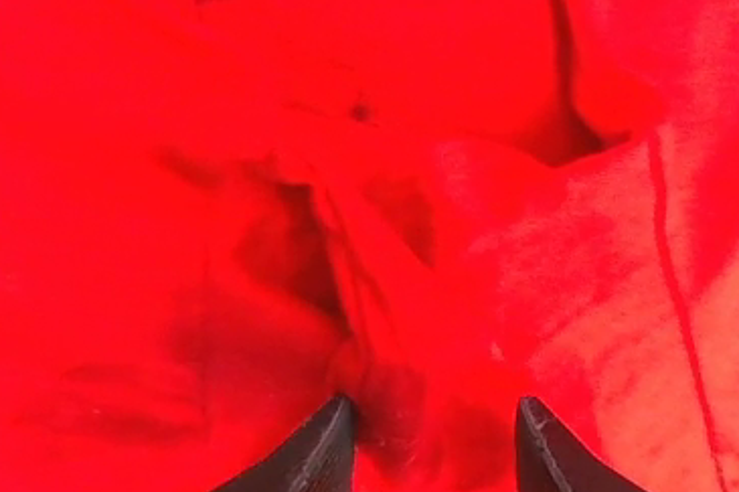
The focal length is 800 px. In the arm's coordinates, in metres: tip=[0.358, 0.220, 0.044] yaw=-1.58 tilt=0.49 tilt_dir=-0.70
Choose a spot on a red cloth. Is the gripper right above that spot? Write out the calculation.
Red cloth: pixel (203, 126)
Going straight down, the gripper lands at: (425, 396)
Gap right in the picture ≈ -0.033 m
Gap up in the picture ≈ 0.053 m
Picture right, in the arm's axes = (cos(yaw), sin(yaw)) = (cos(-1.58), sin(-1.58)) = (-0.009, -1.000)
Picture up, in the arm's axes = (-sin(yaw), cos(yaw)) = (1.000, -0.009)
Move = gap right × picture right + gap up × picture up = -0.033 × (-0.009, -1.000) + 0.053 × (1.000, -0.009) = (0.053, 0.033) m
Target = tip + move = (0.358, 0.220) + (0.053, 0.033) = (0.411, 0.253) m
Length of the move = √(0.053² + 0.033²) = 0.062 m
Lined up (within 0.02 m)? 0.062 ≥ 0.02, so no
